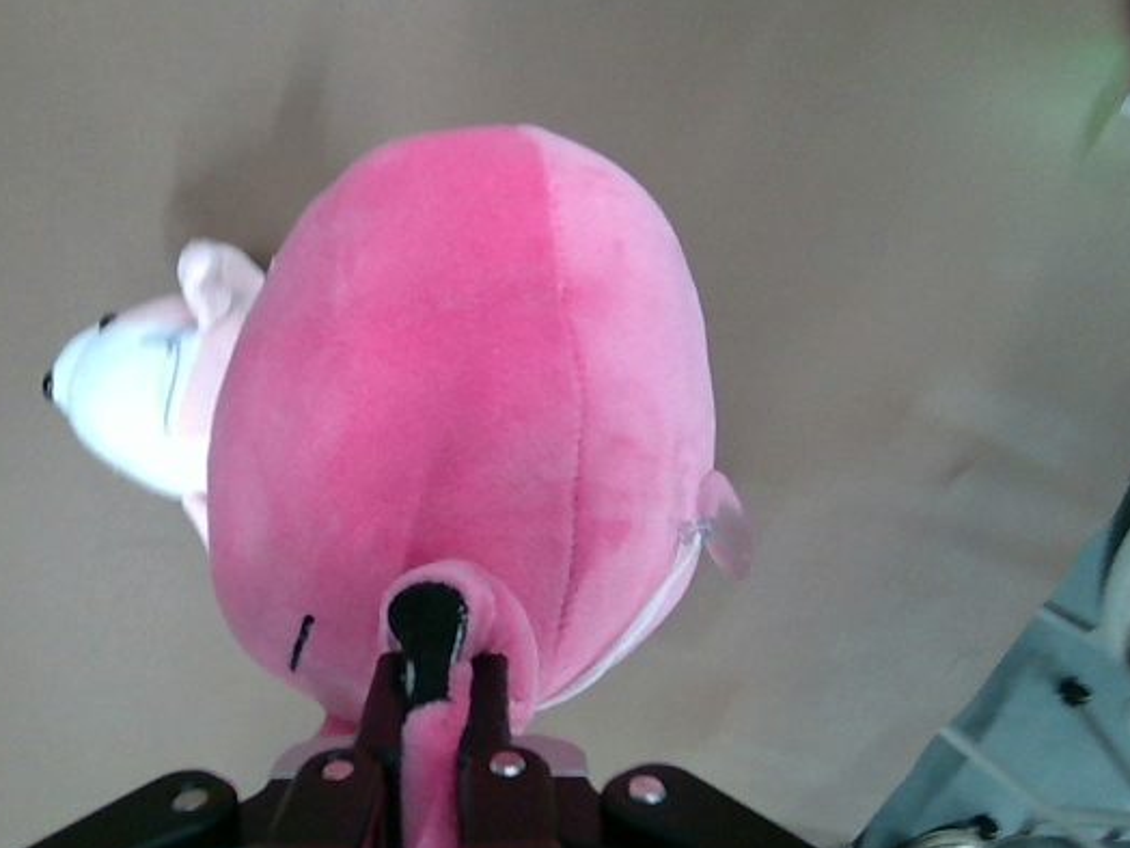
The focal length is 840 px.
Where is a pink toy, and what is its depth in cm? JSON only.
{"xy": [456, 395], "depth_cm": 17.4}
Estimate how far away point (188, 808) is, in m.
0.106
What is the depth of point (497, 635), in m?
0.155
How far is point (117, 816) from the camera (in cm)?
10.5
